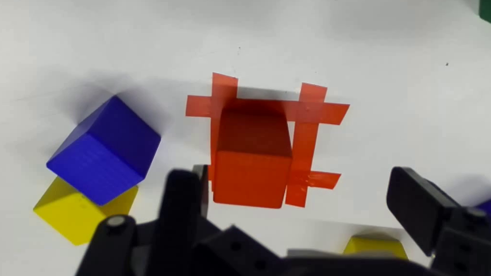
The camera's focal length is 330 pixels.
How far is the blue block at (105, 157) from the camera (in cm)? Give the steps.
True size ≈ 6.7 cm
Edges: (77, 189), (140, 119)
Size in pixels = √((140 − 77)² + (189 − 119)²) = 94 px
Depth = focal length × true size / size in pixels = 330 × 6.7 / 94 = 23.5 cm
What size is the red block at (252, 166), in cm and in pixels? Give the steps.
True size ≈ 7.5 cm
Edges: (249, 205), (258, 103)
Size in pixels = √((258 − 249)² + (205 − 103)²) = 102 px
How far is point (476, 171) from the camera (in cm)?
26.9
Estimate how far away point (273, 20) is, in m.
0.209
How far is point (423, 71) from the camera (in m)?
0.222
